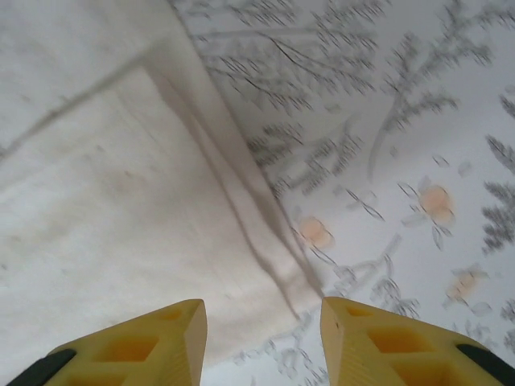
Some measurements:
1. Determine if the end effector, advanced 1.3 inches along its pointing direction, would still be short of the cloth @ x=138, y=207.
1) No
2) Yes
2
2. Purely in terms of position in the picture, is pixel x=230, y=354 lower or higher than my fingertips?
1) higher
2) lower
2
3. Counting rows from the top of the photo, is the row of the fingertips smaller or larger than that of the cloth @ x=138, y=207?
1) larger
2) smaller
1
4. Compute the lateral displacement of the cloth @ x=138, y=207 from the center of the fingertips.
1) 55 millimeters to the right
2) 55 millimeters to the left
2
